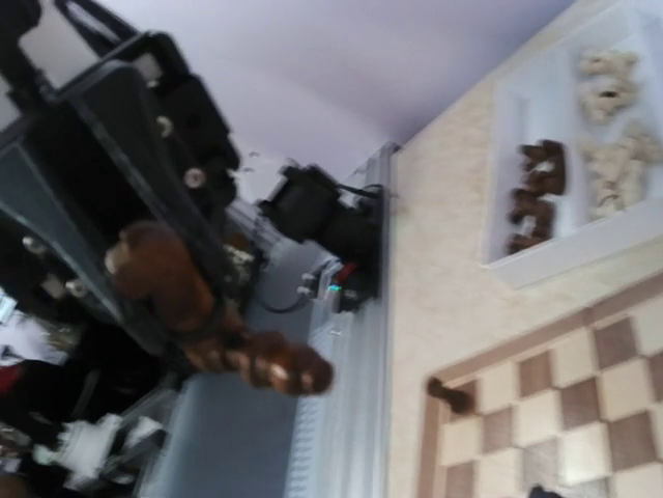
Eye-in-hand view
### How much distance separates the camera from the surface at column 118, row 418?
101.6 centimeters

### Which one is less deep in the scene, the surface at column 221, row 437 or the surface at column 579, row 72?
the surface at column 579, row 72

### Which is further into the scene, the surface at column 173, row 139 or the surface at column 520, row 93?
the surface at column 520, row 93

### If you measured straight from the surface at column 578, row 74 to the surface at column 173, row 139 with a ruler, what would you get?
47.0 centimeters

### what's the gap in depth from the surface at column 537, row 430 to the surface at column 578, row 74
19.6 centimeters

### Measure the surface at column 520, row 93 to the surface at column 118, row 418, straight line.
94.6 centimeters

